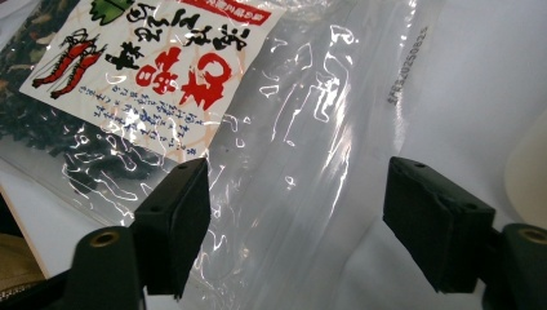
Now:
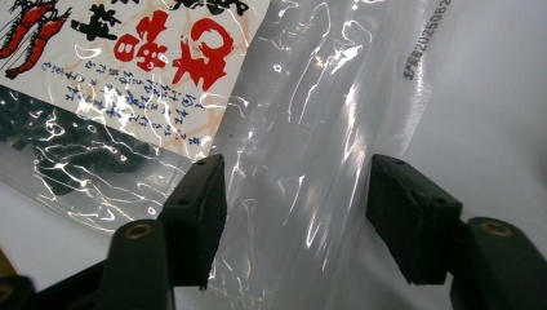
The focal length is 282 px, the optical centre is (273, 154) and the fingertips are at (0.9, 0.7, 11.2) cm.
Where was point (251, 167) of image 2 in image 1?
[239, 176]
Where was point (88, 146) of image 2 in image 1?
[107, 154]
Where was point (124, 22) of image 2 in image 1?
[146, 56]
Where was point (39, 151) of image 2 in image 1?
[67, 157]
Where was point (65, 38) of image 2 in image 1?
[99, 67]
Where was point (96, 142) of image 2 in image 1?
[113, 151]
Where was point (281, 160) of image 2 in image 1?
[266, 172]
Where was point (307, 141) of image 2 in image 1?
[290, 157]
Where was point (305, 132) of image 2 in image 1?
[288, 148]
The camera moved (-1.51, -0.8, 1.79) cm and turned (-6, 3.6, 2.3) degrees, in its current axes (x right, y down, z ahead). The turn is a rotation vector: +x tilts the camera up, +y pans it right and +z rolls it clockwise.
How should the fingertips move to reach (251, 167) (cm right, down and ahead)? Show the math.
Same point in image 1: (239, 176)
Lens distortion: small
Corrected for the turn = (239, 176) rotated by (6, -3.6, -2.3) degrees = (221, 148)
Parallax in x = 221 - 251 = -30 px
Pixels from centre = 221 - 273 = -52 px
Depth = (focal length * move right - pixels from centre * move ahead) / parallax = (282 * (-1.51) - (-52) * 1.79) / (-30) = (-425.82 - (-93.08)) / (-30) = -332.74 / (-30) = 11.1 cm
Right of the camera = (x - centre x) * depth / focal length = (251 - 273) * 11.1 / 282 = -0.9 cm
Down from the camera = (y - centre y) * depth / focal length = (167 - 154) * 11.1 / 282 = 0.5 cm
From the fingertips = (right, down, depth) - fingertips = (-0.9, 0.5, 11.1) - (0.9, 0.7, 11.2) = (-1.8, -0.2, -0.1) cm
Would closing now pinch that exact spot? yes
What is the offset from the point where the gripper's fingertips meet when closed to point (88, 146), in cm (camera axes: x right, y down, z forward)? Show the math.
Same point in image 1: (107, 154)
Lens distortion: small
Corrected for the turn = (107, 154) rotated by (6, -3.6, -2.3) degrees = (81, 131)
Parallax in y = 131 - 146 = -15 px
Pixels from centre = 131 - 154 = -23 px
Depth = (focal length * move down - pixels from centre * move ahead) / parallax = (282 * (-0.8) - (-23) * 1.79) / (-15) = (-225.6 - (-41.17)) / (-15) = -184.43 / (-15) = 12.3 cm
Right of the camera = (x - centre x) * depth / focal length = (88 - 273) * 12.3 / 282 = -8.1 cm
Down from the camera = (y - centre y) * depth / focal length = (146 - 154) * 12.3 / 282 = -0.3 cm
From the fingertips = (right, down, depth) - fingertips = (-8.1, -0.3, 12.3) - (0.9, 0.7, 11.2) = (-9.0, -1.0, 1.1) cm
Would closing now pinch that exact spot? no
